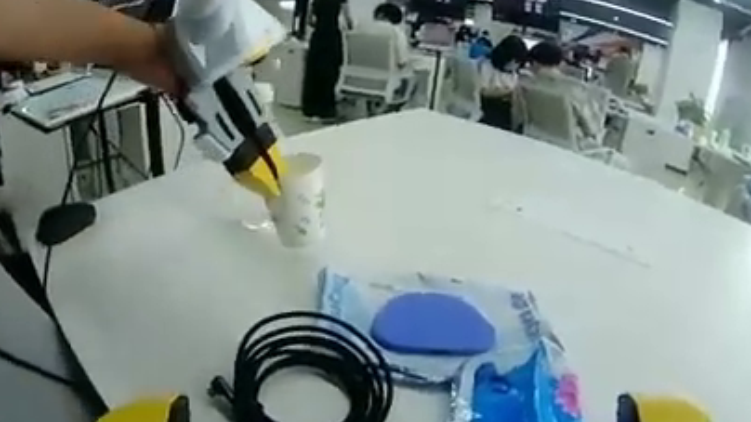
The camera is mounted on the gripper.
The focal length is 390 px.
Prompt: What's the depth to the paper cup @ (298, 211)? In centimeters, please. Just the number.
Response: 37.8

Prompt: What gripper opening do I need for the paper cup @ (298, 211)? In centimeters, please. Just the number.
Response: 5.4

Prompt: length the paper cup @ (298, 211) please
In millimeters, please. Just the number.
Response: 95

